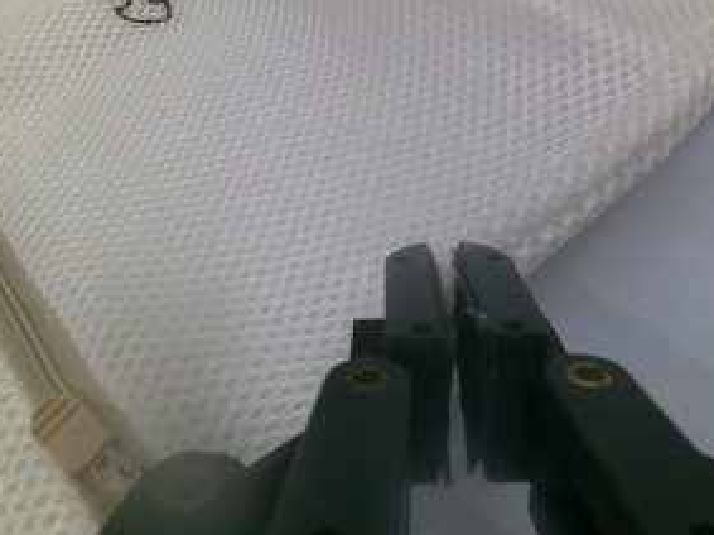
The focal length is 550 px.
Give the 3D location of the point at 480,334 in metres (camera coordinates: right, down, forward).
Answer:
(0.019, 0.010, 0.081)

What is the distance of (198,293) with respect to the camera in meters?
0.142

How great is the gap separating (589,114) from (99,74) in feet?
0.554

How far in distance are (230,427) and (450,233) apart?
0.066 meters

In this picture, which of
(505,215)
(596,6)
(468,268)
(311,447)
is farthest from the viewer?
(596,6)

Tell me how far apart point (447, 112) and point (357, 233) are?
0.169ft

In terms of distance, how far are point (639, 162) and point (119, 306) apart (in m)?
0.136

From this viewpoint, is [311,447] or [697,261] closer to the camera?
[311,447]

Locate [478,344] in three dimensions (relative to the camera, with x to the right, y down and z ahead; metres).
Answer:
(0.018, 0.012, 0.082)

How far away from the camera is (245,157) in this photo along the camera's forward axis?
0.172 m

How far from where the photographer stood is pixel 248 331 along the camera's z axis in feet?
0.419

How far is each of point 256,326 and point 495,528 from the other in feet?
0.220

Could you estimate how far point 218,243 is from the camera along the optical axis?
0.506 ft

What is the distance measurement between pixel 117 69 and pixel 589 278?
0.581ft

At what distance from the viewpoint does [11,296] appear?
0.164 meters

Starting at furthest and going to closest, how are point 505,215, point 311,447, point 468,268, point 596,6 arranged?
point 596,6, point 505,215, point 468,268, point 311,447

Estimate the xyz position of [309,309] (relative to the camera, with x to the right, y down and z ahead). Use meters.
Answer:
(-0.011, 0.010, 0.128)

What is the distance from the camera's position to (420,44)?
7.06 inches

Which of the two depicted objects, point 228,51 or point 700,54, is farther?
point 228,51

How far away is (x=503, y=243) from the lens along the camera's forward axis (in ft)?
0.387

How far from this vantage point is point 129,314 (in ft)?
0.470

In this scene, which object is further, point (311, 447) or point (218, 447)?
point (218, 447)

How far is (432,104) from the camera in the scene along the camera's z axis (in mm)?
167
